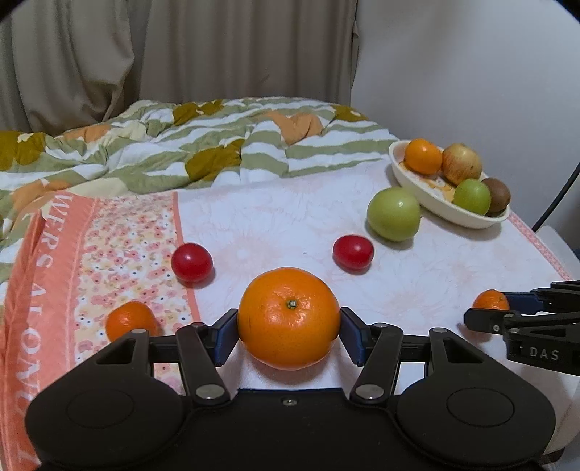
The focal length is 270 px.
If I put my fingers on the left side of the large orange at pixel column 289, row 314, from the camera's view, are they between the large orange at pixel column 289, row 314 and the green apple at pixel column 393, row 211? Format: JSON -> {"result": "no"}
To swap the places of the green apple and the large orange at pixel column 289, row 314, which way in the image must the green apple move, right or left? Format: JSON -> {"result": "left"}
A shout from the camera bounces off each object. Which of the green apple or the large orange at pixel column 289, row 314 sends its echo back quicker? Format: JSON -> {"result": "the large orange"}
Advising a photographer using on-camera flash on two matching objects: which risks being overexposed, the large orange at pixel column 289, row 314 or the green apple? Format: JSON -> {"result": "the large orange"}
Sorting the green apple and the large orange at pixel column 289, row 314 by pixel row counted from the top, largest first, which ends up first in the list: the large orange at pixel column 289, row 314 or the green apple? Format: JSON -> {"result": "the large orange"}
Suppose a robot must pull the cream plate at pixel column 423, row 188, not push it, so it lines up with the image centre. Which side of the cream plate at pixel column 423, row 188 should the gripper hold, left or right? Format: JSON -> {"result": "left"}
